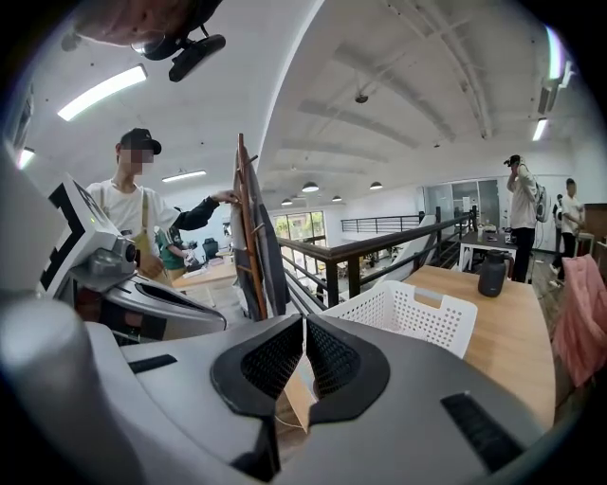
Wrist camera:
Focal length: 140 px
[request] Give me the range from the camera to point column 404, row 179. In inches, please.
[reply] 195.6 inches.
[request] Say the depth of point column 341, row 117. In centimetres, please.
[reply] 267.3 centimetres.
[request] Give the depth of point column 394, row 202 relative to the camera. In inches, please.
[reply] 217.9 inches.
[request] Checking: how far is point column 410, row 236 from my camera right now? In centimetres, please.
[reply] 91.6 centimetres.
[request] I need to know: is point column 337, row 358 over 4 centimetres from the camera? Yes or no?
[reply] Yes.
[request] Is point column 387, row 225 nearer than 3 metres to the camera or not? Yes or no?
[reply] No.
